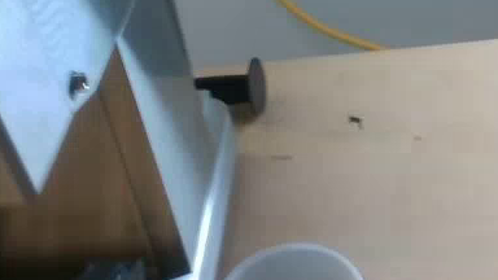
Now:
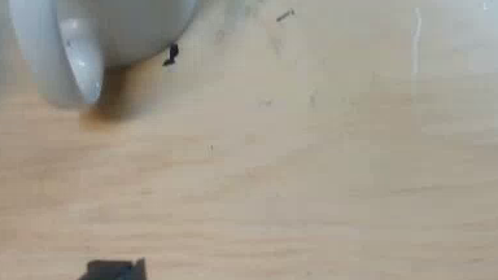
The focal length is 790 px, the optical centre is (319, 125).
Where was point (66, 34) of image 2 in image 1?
out of view
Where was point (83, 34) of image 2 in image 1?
out of view
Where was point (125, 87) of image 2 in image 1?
out of view
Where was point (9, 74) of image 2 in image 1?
out of view
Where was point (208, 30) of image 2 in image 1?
out of view
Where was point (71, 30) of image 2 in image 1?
out of view
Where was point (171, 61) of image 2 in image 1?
out of view
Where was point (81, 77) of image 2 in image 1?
out of view
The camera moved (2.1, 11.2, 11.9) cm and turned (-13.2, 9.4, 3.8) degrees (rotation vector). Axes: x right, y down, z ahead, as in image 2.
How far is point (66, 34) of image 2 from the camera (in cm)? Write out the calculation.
In image 1: out of view, so can't triangulate
Depth: about 32.8 cm
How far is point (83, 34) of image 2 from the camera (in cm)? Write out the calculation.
In image 1: out of view, so can't triangulate
Depth: about 33.2 cm
